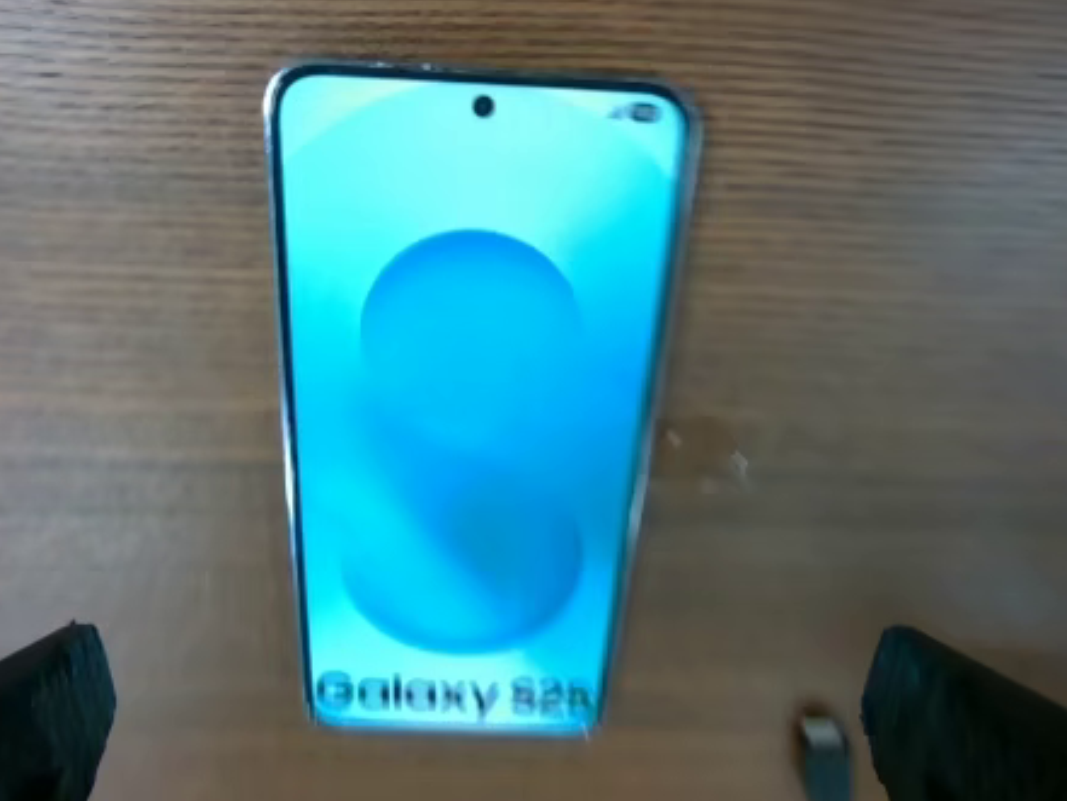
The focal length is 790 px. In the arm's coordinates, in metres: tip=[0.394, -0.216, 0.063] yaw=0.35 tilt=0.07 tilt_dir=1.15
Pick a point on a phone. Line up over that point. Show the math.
Phone: at (482, 189)
Going straight down, the gripper lands at: (477, 428)
Gap right in the picture ≈ 0.001 m
Gap up in the picture ≈ 0.046 m
Picture right, in the arm's axes = (cos(yaw), sin(yaw)) = (cos(0.35), sin(0.35)) = (0.939, 0.343)
Picture up, in the arm's axes = (-sin(yaw), cos(yaw)) = (-0.343, 0.939)
Move = gap right × picture right + gap up × picture up = 0.001 × (0.939, 0.343) + 0.046 × (-0.343, 0.939) = (-0.015, 0.044) m
New position = tip + move = (0.394, -0.216) + (-0.015, 0.044) = (0.379, -0.172) m
Distance to move = √((-0.015)² + 0.044²) = 0.046 m
Lined up already (within 0.02 m)? 0.046 ≥ 0.02, so no
